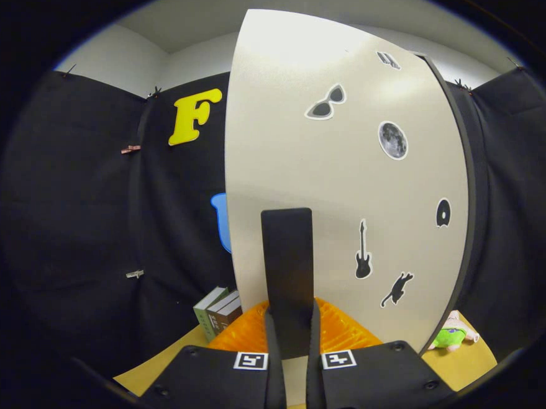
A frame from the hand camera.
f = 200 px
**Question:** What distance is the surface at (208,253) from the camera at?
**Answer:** Approximately 81.1 cm.

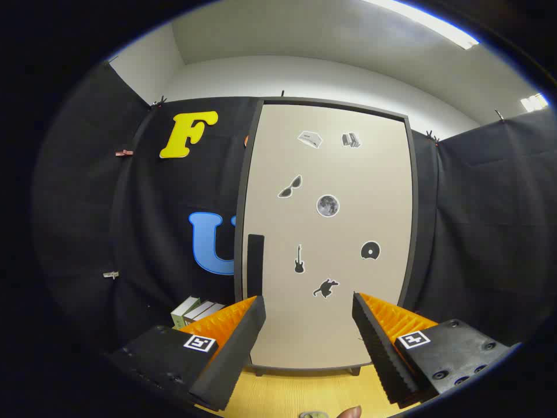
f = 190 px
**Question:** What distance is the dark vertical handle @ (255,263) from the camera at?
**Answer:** Approximately 35.4 cm.

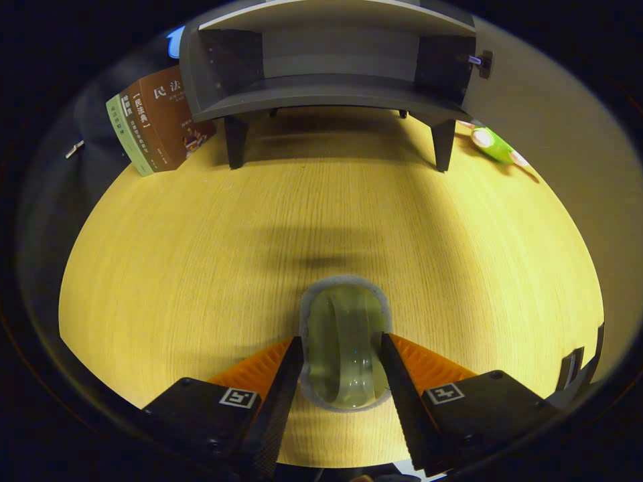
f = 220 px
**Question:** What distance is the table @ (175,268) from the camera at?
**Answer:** Approximately 20.9 cm.

